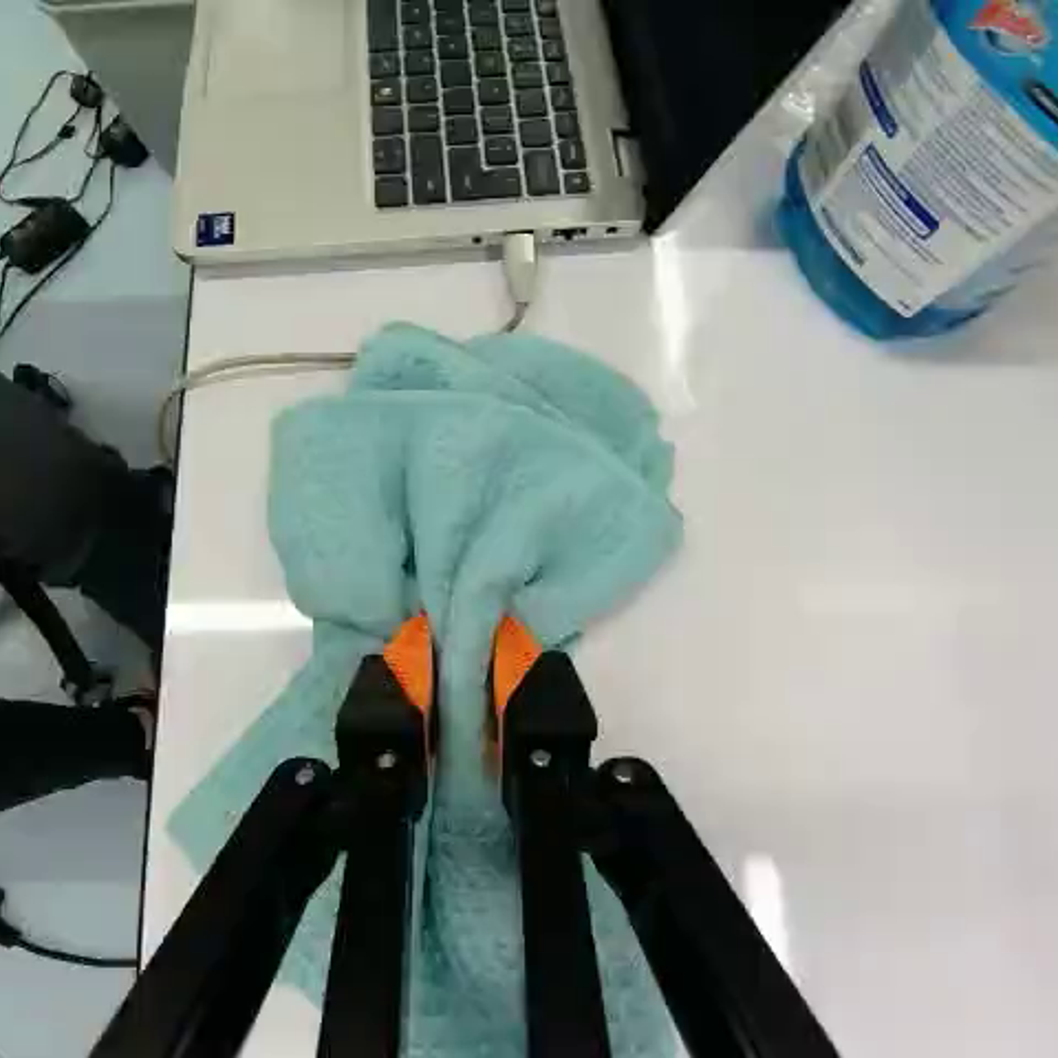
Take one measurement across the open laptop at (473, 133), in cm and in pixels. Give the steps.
Actual span ≈ 25.7 cm
Endpoints: (181, 133), (735, 133)
Span in pixels = 735 − 181 = 554 px
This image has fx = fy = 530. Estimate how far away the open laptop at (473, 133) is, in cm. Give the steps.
Distance from the camera = focal length × actual span / span in pixels = 530 × 25.7 / 554 = 24.6 cm
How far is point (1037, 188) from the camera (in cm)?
16.1
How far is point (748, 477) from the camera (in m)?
0.227
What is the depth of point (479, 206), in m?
0.247
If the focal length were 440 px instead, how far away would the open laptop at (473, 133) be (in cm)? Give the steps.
Distance from the camera = focal length × actual span / span in pixels = 440 × 25.7 / 554 = 20.4 cm
